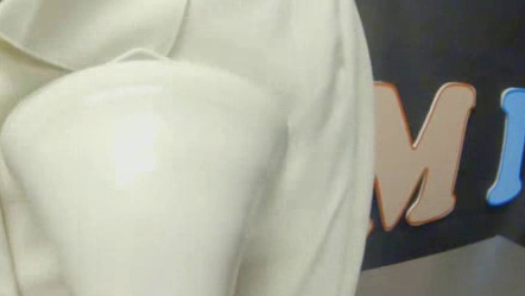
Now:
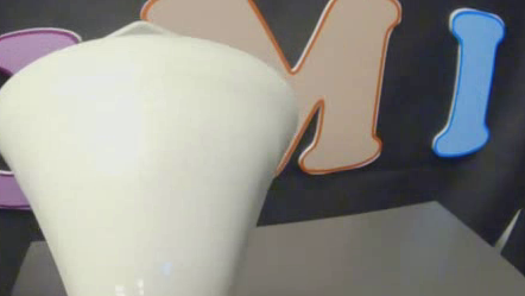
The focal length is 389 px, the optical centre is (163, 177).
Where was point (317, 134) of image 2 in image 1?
[420, 195]
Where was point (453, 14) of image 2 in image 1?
[503, 94]
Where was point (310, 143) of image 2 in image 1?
[415, 201]
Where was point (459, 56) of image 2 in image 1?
[505, 125]
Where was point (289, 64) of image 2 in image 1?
[412, 142]
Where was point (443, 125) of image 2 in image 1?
[494, 180]
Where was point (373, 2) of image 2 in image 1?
[461, 92]
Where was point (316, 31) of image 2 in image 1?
[428, 117]
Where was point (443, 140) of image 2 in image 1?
[493, 192]
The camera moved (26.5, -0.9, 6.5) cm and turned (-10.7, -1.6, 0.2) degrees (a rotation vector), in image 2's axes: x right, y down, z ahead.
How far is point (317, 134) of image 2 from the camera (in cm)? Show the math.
Match in image 1: (420, 195)
Lens distortion: too large to triangulate
Depth ≈ 51.1 cm
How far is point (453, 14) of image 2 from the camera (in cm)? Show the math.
Match in image 1: (503, 94)
Lens distortion: too large to triangulate
Depth ≈ 42.3 cm
